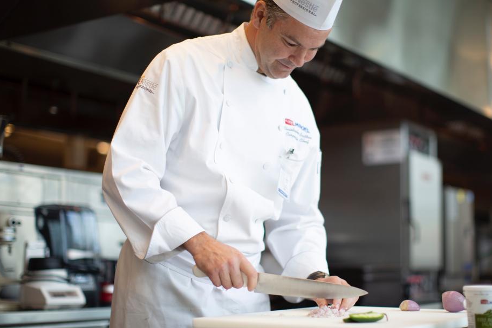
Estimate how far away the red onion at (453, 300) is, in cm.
155.8
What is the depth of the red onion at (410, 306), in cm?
154.7
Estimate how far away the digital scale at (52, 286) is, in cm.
259.4
